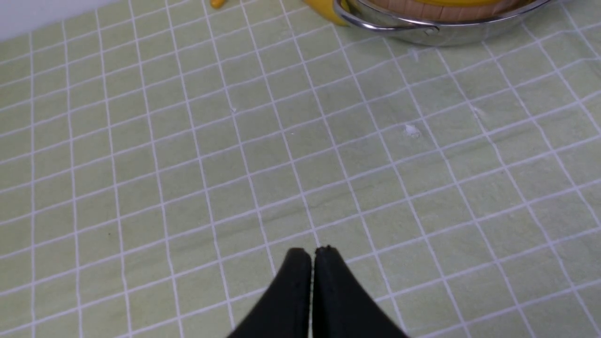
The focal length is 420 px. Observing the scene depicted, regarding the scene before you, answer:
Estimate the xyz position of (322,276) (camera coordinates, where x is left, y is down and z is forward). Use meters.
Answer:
(-0.005, 0.024, 0.098)

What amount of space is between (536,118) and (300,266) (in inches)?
15.74

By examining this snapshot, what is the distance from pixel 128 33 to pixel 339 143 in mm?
319

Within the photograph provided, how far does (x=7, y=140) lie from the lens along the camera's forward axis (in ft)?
1.646

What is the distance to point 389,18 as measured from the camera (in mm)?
415

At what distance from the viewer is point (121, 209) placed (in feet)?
1.445

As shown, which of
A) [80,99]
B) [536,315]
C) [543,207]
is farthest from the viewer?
[80,99]

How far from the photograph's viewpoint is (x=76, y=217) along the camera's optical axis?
445mm

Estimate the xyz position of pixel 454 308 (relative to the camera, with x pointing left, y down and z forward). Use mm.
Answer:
(-127, 112, 355)

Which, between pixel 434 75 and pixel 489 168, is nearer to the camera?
pixel 489 168

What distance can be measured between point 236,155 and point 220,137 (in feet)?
0.099

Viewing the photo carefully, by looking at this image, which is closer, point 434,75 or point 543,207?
point 543,207

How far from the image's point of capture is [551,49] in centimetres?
44.8

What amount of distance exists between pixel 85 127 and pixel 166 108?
98 millimetres

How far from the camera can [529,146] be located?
1.334 feet

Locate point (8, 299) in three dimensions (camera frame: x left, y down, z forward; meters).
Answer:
(0.289, 0.123, 0.417)

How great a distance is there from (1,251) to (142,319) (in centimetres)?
18.1

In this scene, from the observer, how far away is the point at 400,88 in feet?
1.489

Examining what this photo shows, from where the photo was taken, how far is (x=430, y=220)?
39.0 centimetres

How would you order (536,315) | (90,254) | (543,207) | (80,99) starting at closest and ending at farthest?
(536,315), (543,207), (90,254), (80,99)

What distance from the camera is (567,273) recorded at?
35.5 cm

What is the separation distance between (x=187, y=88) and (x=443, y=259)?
1.098 ft

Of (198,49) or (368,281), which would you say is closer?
(368,281)
